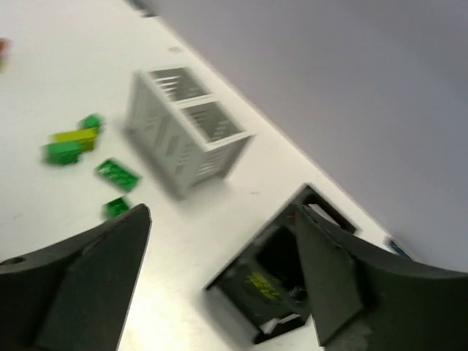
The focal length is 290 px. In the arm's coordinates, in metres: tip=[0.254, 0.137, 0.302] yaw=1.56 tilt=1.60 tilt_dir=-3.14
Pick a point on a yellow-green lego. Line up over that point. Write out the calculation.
Yellow-green lego: at (85, 137)
Where the gripper would land: (139, 334)
Gap right in the image ~ -0.150 m
Gap up in the image ~ 0.263 m
Image right, in the arm's axes = (cos(yaw), sin(yaw)) = (cos(1.56), sin(1.56)) = (0.011, 1.000)
Image up, in the arm's axes = (-sin(yaw), cos(yaw)) = (-1.000, 0.011)
Move = gap right * image right + gap up * image up = -0.150 * (0.011, 1.000) + 0.263 * (-1.000, 0.011) = (-0.265, -0.147) m
Goal = tip + move = (0.254, 0.137) + (-0.265, -0.147) = (-0.011, -0.010) m
Length of the move = sqrt((-0.265)**2 + (-0.147)**2) = 0.303 m
Lined up before moving (within 0.02 m)? 0.303 >= 0.02, so no
